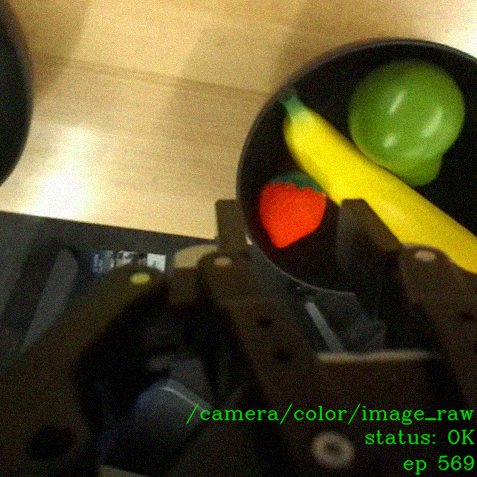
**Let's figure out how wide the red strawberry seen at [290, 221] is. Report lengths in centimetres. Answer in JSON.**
{"estimate_cm": 4.5}

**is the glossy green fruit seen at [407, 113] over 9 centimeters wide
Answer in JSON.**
{"estimate": false}

